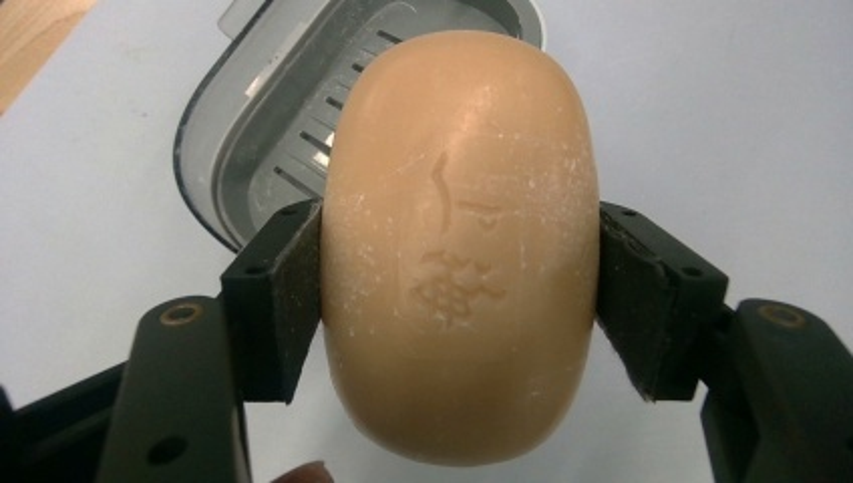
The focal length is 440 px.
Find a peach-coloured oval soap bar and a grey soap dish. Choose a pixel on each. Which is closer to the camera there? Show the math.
Peach-coloured oval soap bar: at (459, 246), depth ≈ 7.3 cm
Grey soap dish: at (258, 121), depth ≈ 16.2 cm
Depths: 7.3 < 16.2
Answer: peach-coloured oval soap bar
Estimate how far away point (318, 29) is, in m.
0.16
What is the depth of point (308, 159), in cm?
16.4
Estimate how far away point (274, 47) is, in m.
0.16
